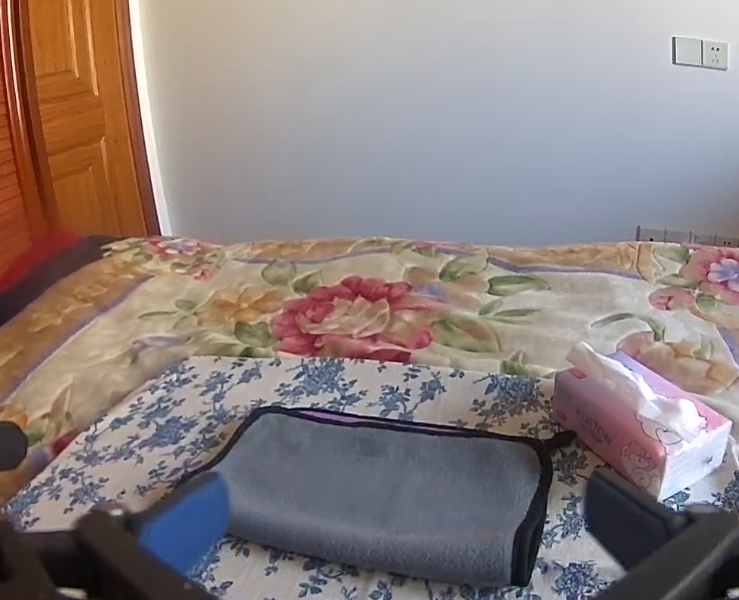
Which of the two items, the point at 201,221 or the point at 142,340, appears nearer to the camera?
the point at 142,340

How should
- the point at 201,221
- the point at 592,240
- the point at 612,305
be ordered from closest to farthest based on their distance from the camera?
1. the point at 612,305
2. the point at 592,240
3. the point at 201,221

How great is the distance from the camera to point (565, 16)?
1.452m

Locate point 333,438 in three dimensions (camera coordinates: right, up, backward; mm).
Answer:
(-36, -134, -535)

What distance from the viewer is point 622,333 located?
0.723m

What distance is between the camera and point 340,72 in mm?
1755

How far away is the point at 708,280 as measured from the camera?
2.709 ft

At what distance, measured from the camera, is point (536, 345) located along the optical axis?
0.726 meters

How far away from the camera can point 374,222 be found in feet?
6.337

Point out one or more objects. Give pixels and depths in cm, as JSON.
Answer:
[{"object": "wooden door", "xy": [75, 61], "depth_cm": 166.2}]

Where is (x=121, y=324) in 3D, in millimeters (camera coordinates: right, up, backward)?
(-422, -36, -883)

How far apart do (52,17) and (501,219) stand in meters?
1.701

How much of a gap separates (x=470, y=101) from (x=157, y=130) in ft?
4.058

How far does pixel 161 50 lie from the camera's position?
1.917 meters

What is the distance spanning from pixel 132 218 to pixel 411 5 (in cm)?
129.2

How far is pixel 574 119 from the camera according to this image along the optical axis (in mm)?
1569

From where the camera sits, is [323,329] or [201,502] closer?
[201,502]

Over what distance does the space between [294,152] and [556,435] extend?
162.5cm
